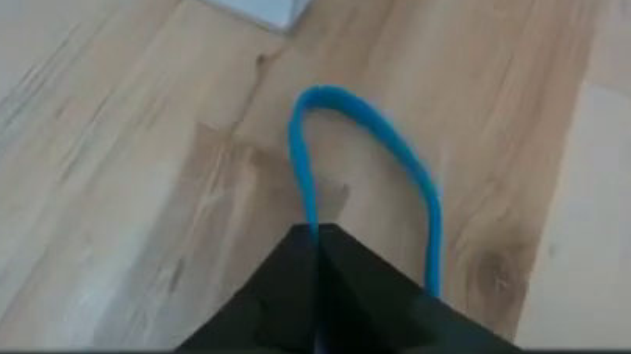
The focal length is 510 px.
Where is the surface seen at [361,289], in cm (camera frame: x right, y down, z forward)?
(0.7, 1.7, 7.6)

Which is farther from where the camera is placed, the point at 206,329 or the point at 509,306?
the point at 509,306

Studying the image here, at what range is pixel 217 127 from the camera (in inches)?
4.56

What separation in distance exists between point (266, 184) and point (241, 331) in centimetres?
5.3

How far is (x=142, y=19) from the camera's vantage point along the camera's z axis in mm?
125

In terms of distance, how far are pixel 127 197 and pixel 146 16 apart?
5.0cm

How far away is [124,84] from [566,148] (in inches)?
4.18

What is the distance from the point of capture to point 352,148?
0.12m

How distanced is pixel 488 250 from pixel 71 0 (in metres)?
0.12

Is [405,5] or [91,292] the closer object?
[91,292]

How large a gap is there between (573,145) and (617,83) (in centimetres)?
2.4

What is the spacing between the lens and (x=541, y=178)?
0.12 meters

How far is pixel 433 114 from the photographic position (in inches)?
4.87

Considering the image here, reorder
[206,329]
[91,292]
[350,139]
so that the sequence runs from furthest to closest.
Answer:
[350,139], [91,292], [206,329]

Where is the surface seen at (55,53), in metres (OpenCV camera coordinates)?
(-0.064, -0.030, 0.119)

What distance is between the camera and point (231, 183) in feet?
0.36

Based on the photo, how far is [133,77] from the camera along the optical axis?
0.12 meters

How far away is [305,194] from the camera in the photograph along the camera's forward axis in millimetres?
111

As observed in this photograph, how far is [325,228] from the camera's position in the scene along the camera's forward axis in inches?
4.14

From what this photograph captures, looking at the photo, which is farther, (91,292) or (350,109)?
(350,109)

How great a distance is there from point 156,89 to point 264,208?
0.129 feet

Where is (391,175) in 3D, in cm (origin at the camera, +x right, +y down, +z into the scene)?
(1.7, 0.0, 11.6)

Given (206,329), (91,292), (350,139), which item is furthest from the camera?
(350,139)
